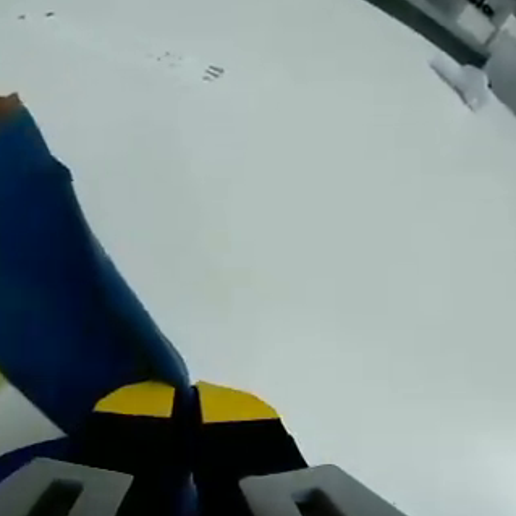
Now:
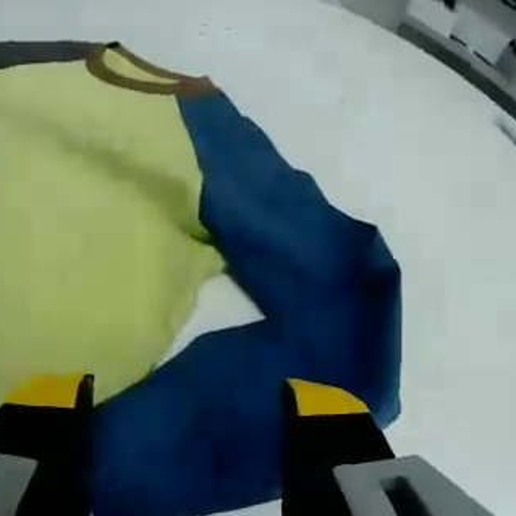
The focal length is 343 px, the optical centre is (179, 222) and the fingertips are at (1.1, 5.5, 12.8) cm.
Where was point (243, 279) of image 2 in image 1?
[27, 394]
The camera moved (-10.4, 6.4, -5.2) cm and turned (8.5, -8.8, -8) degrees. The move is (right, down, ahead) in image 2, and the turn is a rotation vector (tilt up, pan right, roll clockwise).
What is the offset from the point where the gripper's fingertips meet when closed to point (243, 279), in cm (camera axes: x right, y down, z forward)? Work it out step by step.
Same point in image 1: (27, 394)
Lens distortion: too large to triangulate
Depth by eye ≈ 18.9 cm
Right of the camera = (x - centre x) · depth / focal length = (243 - 179) · 18.9 / 343 = 3.5 cm
Down from the camera = (y - centre y) · depth / focal length = (279 - 222) · 18.9 / 343 = 3.1 cm
Offset = (right, down, depth) - fingertips = (3.5, 3.1, 18.9) - (1.1, 5.5, 12.8) = (2.4, -2.4, 6.1) cm
Between the fingers? no
